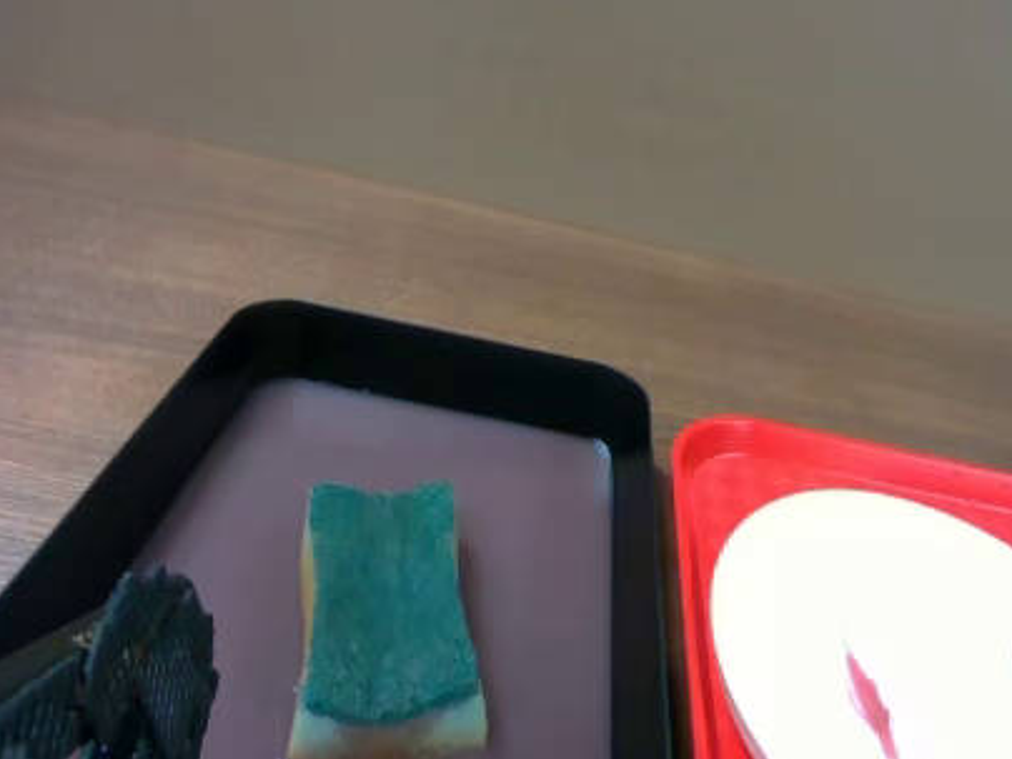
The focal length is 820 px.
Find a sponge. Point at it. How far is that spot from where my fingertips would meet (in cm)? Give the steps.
Where the fingertips would meet: at (610, 618), depth ≈ 9.5 cm
Sponge: at (389, 700), depth ≈ 22.4 cm
Forward = object depth − fingertip depth = 22.4 − 9.5 = 12.9 cm
Right of the fingertips ≈ -6.3 cm
Down from the fingertips ≈ 6.9 cm
Distance = √(forward² + right² + down²) = √(12.9² + (-6.3)² + 6.9²) = 15.9 cm
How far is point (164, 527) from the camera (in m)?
0.286
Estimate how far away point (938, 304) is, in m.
0.642
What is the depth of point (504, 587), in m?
0.300
